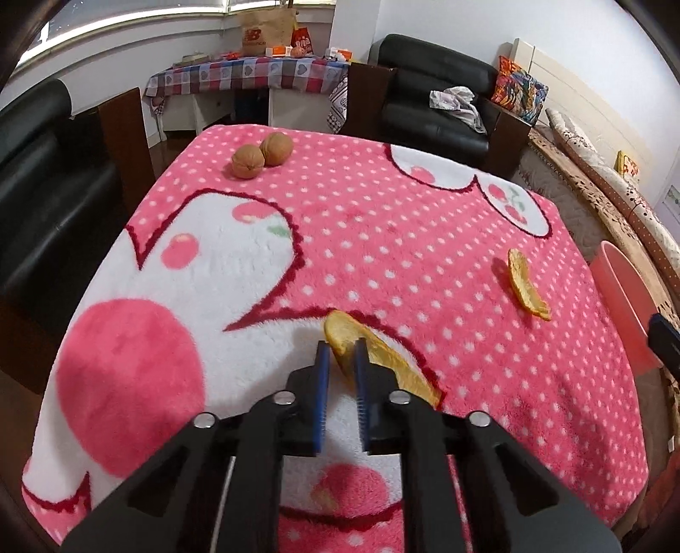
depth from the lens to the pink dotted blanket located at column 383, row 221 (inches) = 8
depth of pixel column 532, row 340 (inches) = 6
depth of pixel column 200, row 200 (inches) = 7
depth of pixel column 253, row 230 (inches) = 7
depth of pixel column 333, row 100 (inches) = 40
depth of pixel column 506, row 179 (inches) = 43
